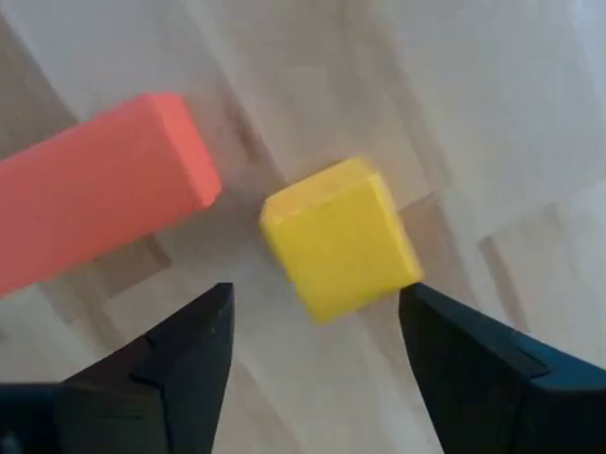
Find the depth of the spot at pixel column 174, row 430. Reply in plain English. Answer: The distance between the lens and the spot at pixel column 174, row 430 is 0.064 m.
The spot at pixel column 379, row 315 is how far from the camera? Reply in plain English. Answer: The estimated depth of the spot at pixel column 379, row 315 from the camera is 0.140 m.
From the camera's point of view, how much farther is the spot at pixel column 408, row 88 than the spot at pixel column 441, row 368? Reply in plain English. Answer: Along the viewing axis, the spot at pixel column 408, row 88 lies beyond the spot at pixel column 441, row 368 by 0.034 m.
Judging from the image, how far is the spot at pixel column 299, row 406 from the spot at pixel column 379, row 315? Reply in plain English. Answer: The distance from the spot at pixel column 299, row 406 to the spot at pixel column 379, row 315 is 0.046 m.
